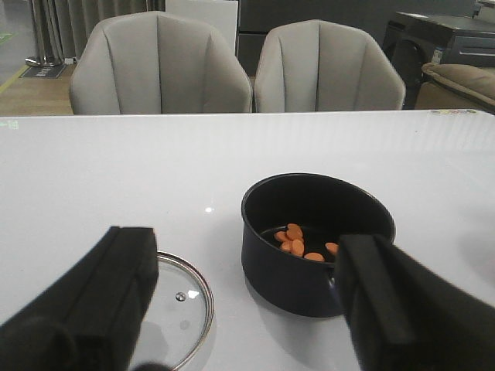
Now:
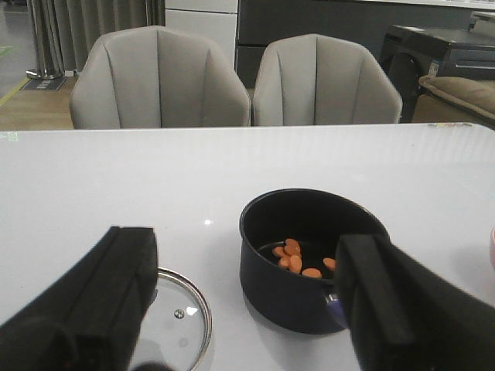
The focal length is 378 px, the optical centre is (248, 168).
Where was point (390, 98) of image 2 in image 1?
[393, 85]
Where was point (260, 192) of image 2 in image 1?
[262, 177]
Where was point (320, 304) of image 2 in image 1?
[323, 287]
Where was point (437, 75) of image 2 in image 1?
[441, 62]
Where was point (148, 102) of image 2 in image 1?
[148, 88]
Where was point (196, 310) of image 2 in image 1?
[197, 293]
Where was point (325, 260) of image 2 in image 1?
[327, 244]
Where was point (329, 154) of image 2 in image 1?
[331, 140]
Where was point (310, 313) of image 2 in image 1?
[312, 296]
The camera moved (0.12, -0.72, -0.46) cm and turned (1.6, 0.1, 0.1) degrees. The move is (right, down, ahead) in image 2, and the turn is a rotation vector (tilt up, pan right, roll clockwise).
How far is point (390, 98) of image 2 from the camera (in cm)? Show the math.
In image 1: (393, 85)
Lens distortion: small
Without the rotation = (393, 85) rotated by (-1.6, -0.1, -0.1) degrees = (391, 96)
Disparity in y = 96 - 98 = -2 px, too small to triangulate
Depth ≈ 117.8 cm
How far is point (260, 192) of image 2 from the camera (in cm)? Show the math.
In image 1: (262, 177)
Lens distortion: small
Without the rotation = (262, 177) rotated by (-1.6, -0.1, -0.1) degrees = (261, 188)
Disparity in y = 188 - 192 = -4 px, too small to triangulate
Depth ≈ 66.2 cm
